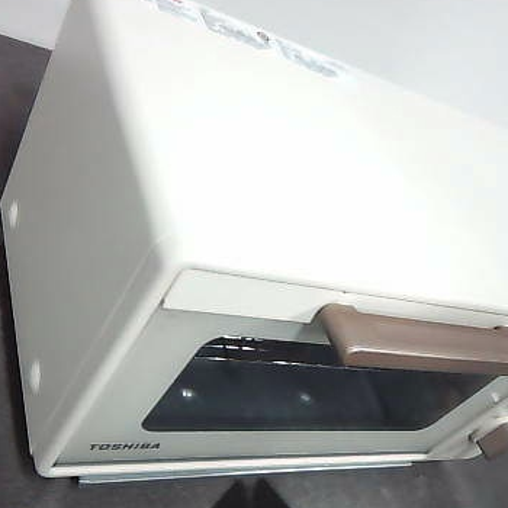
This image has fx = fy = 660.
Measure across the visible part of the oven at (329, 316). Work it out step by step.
True size ≈ 27.5 cm
Edge pixels: (316, 55), (338, 468)
Size in pixels = √((338 - 316)² + (468 - 55)²) = 414 px
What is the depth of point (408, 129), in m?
0.424
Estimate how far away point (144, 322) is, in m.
0.262
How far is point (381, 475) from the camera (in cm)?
52.1
